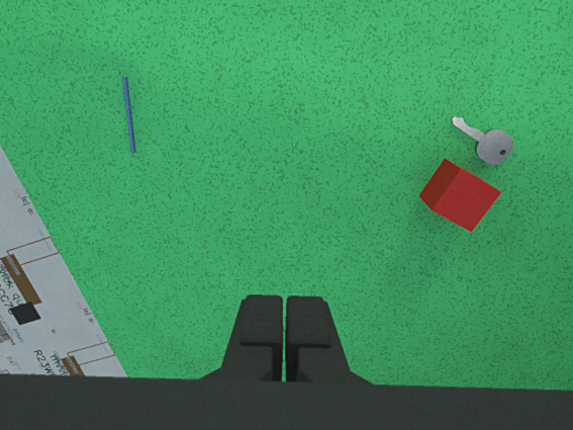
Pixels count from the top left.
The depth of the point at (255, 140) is 12.2in.
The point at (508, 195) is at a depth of 12.6in.
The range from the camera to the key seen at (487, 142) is 12.0in.
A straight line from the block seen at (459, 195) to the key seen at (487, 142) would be 1.9in long.
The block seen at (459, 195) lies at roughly 11.4in from the camera.
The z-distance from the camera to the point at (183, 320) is 14.3in.
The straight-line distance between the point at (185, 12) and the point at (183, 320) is 9.3in.
